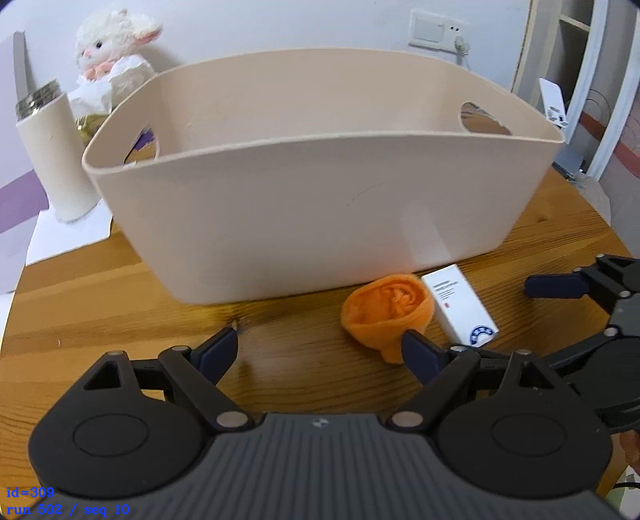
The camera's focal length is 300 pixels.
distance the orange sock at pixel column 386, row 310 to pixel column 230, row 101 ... 0.24 m.
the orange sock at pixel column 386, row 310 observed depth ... 0.17 m.
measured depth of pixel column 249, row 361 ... 0.17 m.
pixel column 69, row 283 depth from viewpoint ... 0.20 m.
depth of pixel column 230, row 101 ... 0.25 m.
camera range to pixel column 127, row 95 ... 0.32 m.
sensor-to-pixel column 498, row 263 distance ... 0.22 m.
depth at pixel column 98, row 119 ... 0.28 m.
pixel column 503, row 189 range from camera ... 0.15 m.
